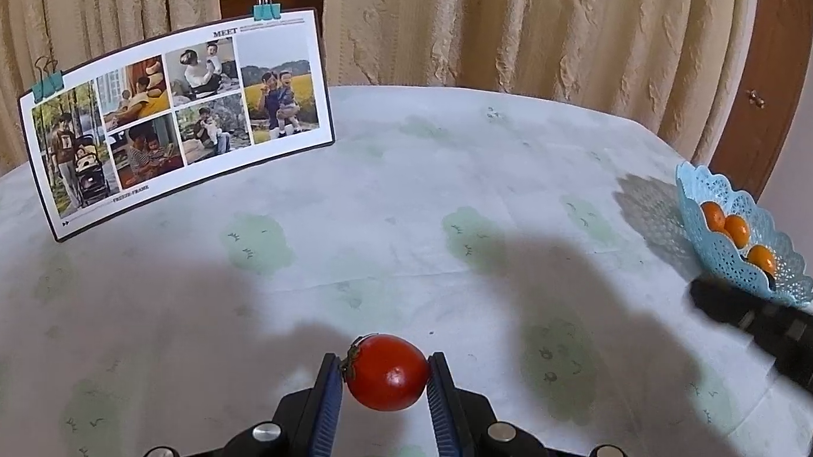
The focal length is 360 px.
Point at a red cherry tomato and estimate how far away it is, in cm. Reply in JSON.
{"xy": [386, 372], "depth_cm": 10.8}
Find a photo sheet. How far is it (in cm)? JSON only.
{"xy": [163, 114], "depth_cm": 24.7}
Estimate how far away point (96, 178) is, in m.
0.232
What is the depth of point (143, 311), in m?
0.189
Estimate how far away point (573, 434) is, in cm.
15.0
